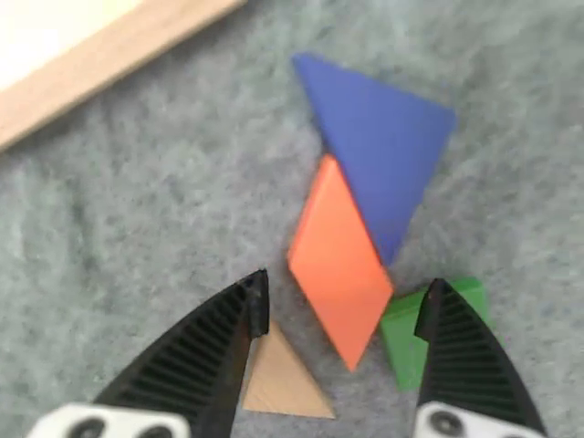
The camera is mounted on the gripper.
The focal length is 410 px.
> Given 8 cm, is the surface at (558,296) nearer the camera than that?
No.
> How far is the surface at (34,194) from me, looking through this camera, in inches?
4.3 in.
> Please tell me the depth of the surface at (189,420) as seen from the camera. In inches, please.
2.9 in.
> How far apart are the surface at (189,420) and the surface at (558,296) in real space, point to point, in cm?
13.9 cm.
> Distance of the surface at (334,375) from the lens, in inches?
5.8 in.
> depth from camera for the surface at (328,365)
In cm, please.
14.5 cm.
